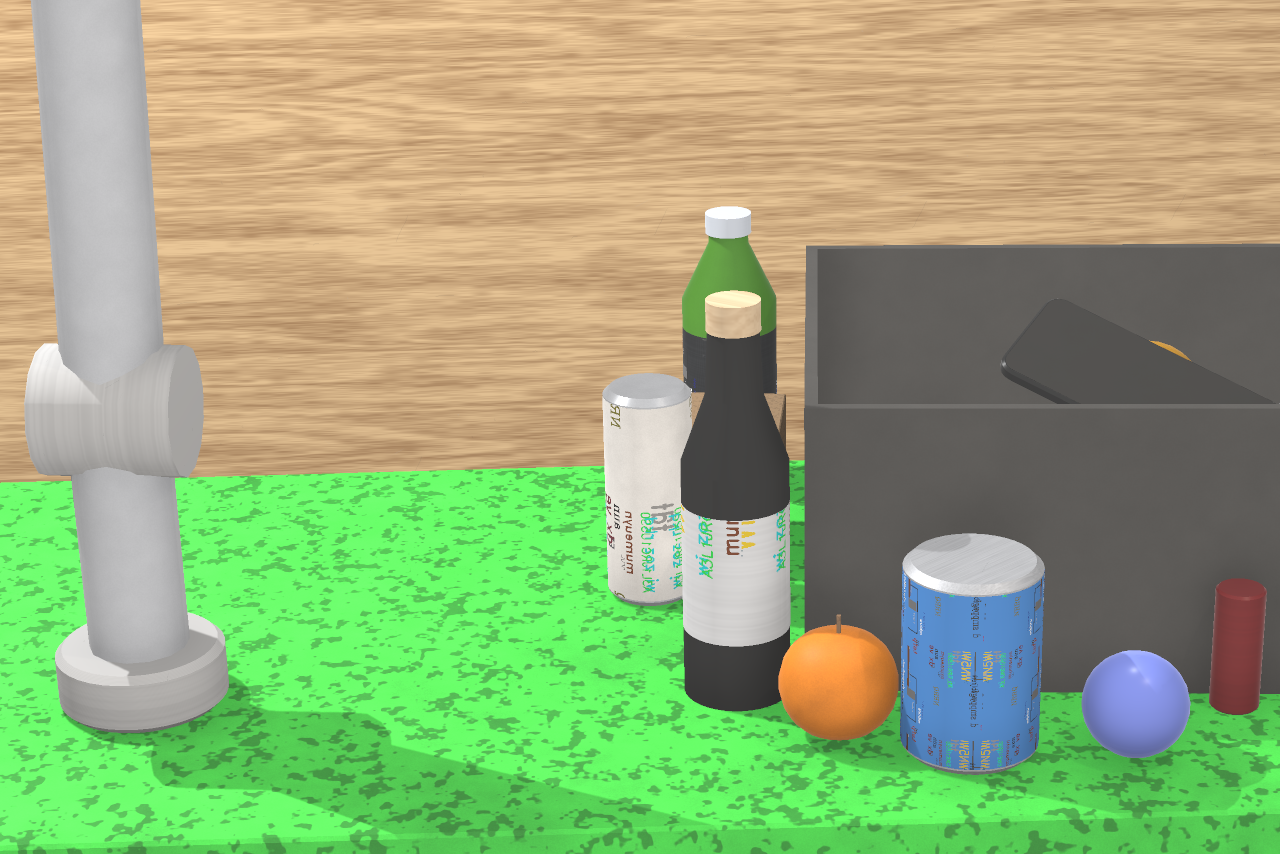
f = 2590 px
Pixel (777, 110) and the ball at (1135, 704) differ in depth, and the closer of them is the ball at (1135, 704).
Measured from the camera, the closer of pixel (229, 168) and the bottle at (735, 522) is the bottle at (735, 522).
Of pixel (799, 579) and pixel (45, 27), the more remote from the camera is pixel (799, 579).
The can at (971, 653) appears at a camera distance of 1.34 m.
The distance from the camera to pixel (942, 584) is 1.33 m.
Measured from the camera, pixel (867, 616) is 1.44 m away.
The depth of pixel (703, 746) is 1.40 m.
